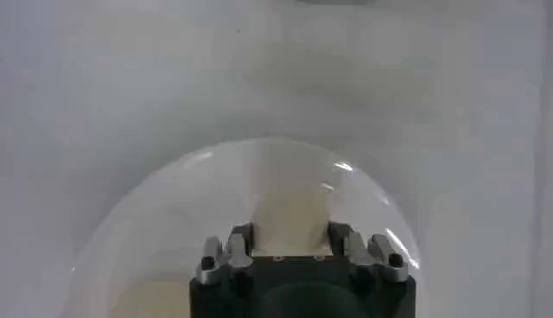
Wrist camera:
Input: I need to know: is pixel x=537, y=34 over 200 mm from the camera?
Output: Yes
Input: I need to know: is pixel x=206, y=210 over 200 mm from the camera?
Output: Yes
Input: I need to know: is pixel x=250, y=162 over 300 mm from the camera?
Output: No
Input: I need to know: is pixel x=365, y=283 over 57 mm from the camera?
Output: Yes
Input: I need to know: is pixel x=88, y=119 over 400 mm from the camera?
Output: No
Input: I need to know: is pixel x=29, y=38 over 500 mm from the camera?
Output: No
